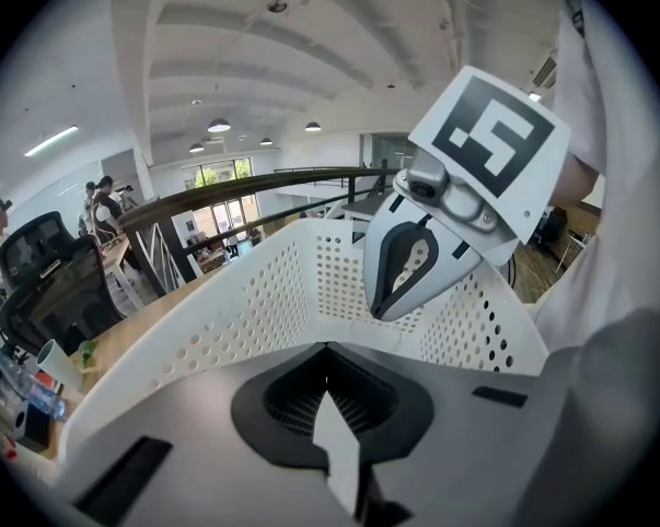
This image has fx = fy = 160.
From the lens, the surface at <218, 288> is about 4.8 inches away.
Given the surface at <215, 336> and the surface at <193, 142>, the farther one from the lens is the surface at <193, 142>.
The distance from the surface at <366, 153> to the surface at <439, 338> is 261.2 inches.
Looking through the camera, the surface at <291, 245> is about 9.2 inches away.
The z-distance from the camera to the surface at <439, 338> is 8.2 inches.
